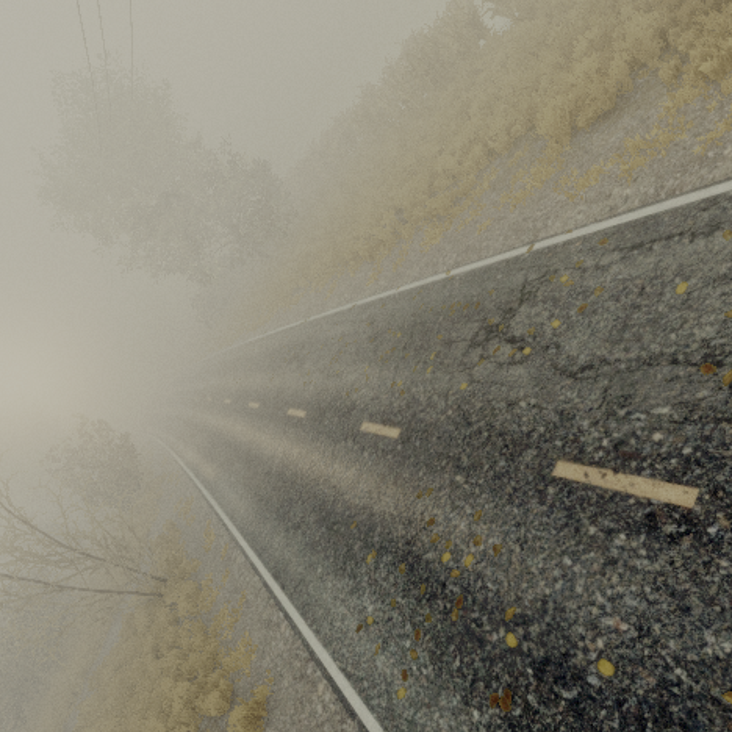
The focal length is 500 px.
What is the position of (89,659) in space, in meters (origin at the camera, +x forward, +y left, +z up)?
(21.13, 12.17, -12.94)

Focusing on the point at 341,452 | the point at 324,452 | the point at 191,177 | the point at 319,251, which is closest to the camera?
the point at 341,452

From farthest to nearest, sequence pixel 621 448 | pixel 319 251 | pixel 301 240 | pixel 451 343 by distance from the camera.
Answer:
pixel 301 240, pixel 319 251, pixel 451 343, pixel 621 448

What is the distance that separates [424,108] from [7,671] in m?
33.7

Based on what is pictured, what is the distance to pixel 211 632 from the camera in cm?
1151

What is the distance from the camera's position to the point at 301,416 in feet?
43.6

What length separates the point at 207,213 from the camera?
32.4 m

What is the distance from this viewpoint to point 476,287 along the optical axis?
924cm

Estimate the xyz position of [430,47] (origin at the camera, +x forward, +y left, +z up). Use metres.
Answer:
(19.08, -2.36, 11.61)

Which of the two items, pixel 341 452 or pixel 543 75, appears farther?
pixel 543 75

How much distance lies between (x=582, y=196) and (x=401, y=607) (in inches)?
269

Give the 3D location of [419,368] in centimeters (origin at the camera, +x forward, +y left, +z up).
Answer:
(926, -99, -7)

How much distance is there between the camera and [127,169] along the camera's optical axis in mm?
29832

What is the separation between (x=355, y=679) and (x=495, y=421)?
3943mm

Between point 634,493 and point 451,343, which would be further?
point 451,343

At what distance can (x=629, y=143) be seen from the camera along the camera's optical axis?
7682 millimetres

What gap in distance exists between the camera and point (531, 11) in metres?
14.7

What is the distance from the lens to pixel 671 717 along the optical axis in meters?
3.51

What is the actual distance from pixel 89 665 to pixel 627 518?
2501 cm

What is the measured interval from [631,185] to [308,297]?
48.4 ft

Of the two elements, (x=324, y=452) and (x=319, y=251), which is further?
(x=319, y=251)
